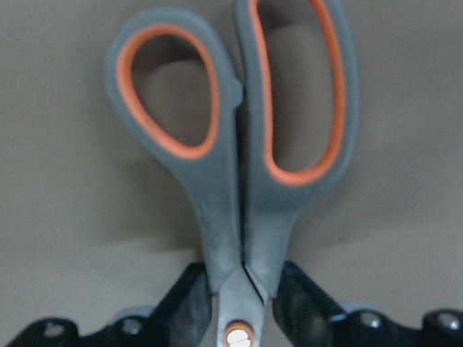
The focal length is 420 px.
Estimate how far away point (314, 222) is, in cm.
15.0
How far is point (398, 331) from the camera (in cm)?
10.2
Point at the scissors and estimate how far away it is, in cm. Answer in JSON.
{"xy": [246, 219], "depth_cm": 14.6}
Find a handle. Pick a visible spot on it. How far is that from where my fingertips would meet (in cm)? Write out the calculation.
Where the fingertips would meet: at (240, 282), depth ~ 16.0 cm
Handle: at (278, 192), depth ~ 14.2 cm
Ahead = object depth - fingertip depth = 14.2 - 16.0 = -1.8 cm
Right of the fingertips ~ 1.1 cm
Down from the fingertips ~ -3.7 cm
Total distance = sqrt(ahead**2 + right**2 + down**2) = sqrt((-1.8)**2 + 1.1**2 + (-3.7)**2) = 4.3 cm
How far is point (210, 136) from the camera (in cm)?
14.1
